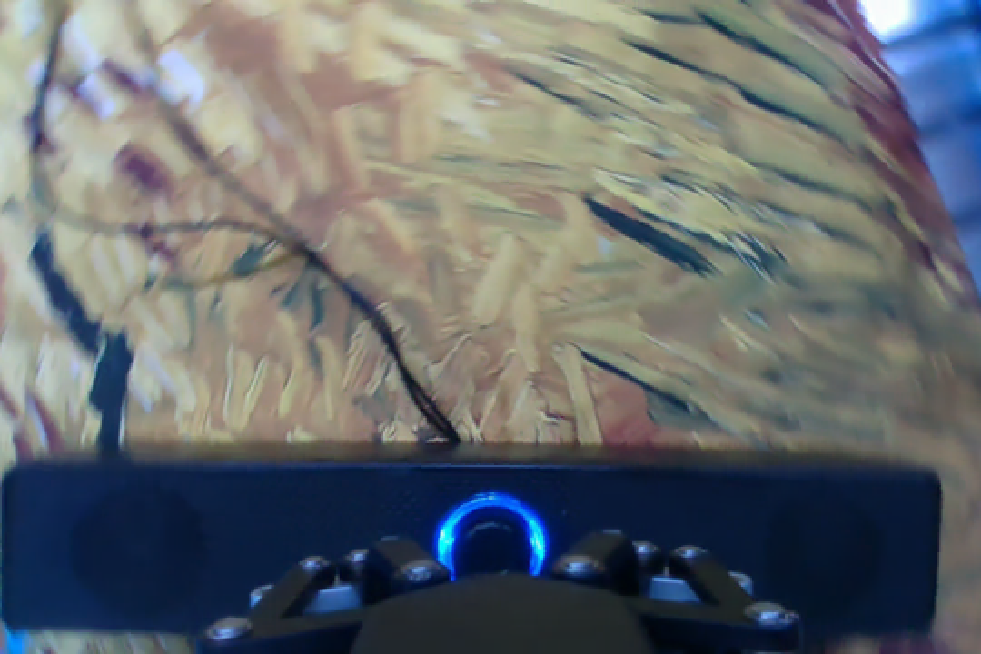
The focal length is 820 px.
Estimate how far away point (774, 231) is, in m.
0.35
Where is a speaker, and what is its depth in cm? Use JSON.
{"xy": [148, 535], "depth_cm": 26.8}
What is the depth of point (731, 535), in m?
0.28
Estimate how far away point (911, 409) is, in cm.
35.0
